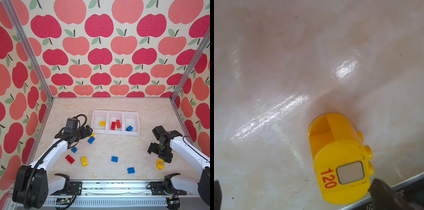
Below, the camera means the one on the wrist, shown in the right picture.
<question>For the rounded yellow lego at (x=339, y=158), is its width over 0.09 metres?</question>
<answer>nope</answer>
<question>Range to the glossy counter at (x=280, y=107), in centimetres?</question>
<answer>about 13.0 centimetres</answer>
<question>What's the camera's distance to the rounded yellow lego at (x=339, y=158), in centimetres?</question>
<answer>about 11.3 centimetres</answer>
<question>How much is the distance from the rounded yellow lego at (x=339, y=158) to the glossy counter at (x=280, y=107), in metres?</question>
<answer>about 0.055 metres</answer>
